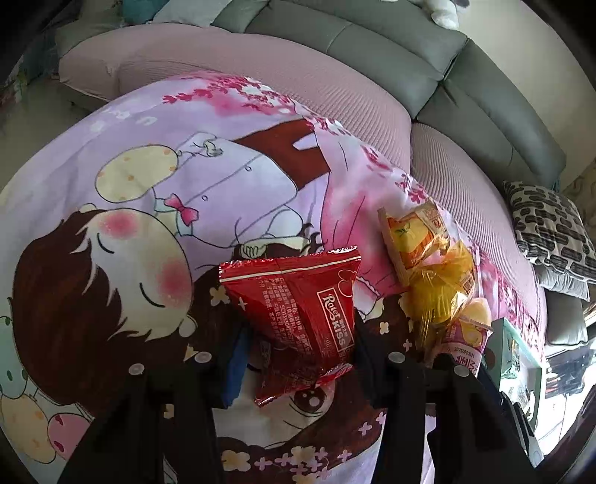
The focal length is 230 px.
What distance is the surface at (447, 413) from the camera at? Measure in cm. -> 4.9cm
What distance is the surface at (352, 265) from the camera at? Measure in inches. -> 4.2in
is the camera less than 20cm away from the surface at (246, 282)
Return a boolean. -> True
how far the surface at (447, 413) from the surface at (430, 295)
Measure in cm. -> 11.7cm
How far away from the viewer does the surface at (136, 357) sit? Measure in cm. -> 9.3cm
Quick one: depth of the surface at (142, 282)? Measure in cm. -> 11.0cm
